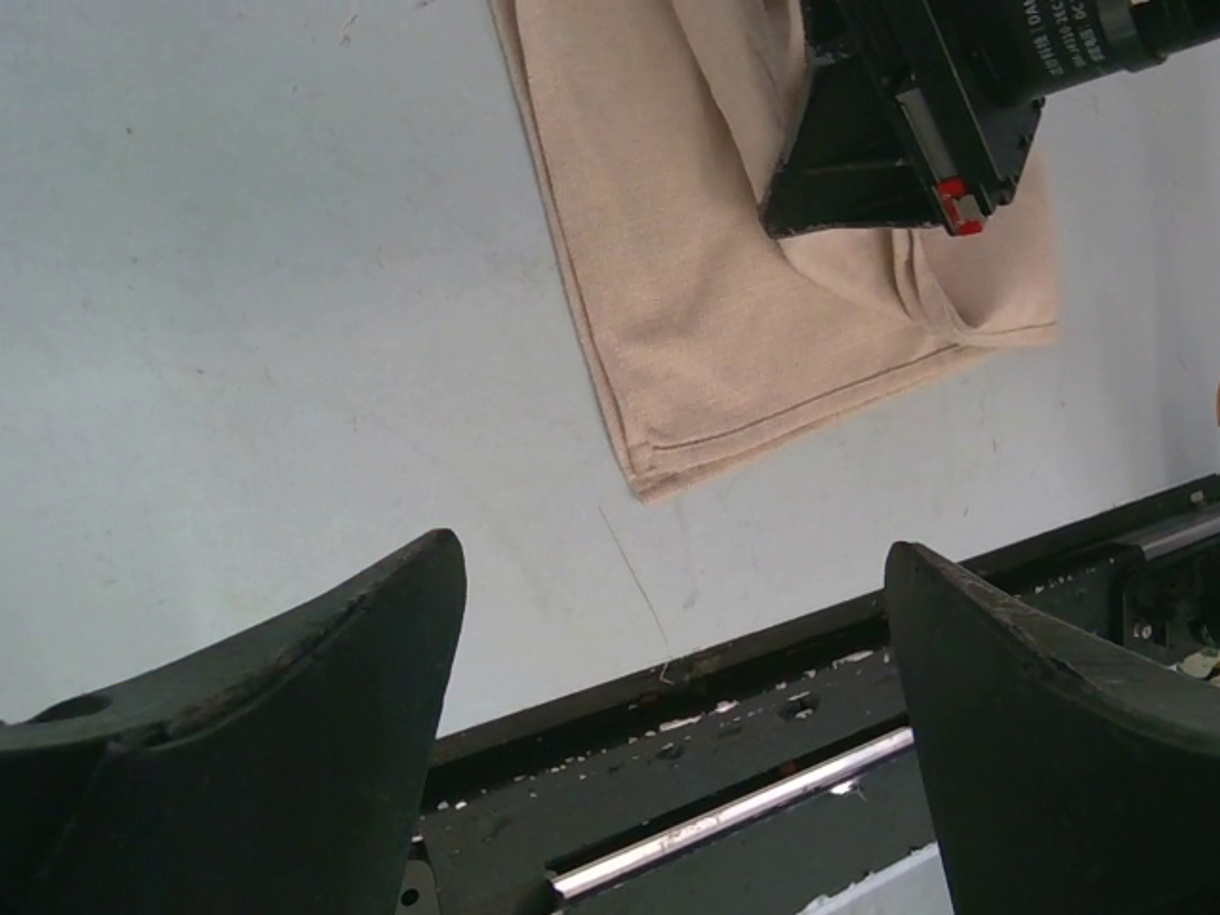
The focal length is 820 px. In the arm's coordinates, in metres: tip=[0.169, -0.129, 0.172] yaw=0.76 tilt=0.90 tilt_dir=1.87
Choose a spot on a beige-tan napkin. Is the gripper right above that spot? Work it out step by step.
Beige-tan napkin: pixel (748, 332)
Spot straight below the gripper: (446, 471)
Offset right in the picture ~ 0.130 m
Offset up in the picture ~ 0.052 m
Picture right, in the arm's axes = (cos(yaw), sin(yaw)) = (cos(0.76), sin(0.76)) = (0.725, 0.689)
Picture up, in the arm's axes = (-sin(yaw), cos(yaw)) = (-0.689, 0.725)
Move = offset right * picture right + offset up * picture up = 0.130 * (0.725, 0.689) + 0.052 * (-0.689, 0.725) = (0.058, 0.127) m
Goal = tip + move = (0.169, -0.129) + (0.058, 0.127) = (0.227, -0.002) m
Length of the move = sqrt(0.058**2 + 0.127**2) = 0.140 m
Lined up (within 0.02 m)? 0.140 >= 0.02, so no
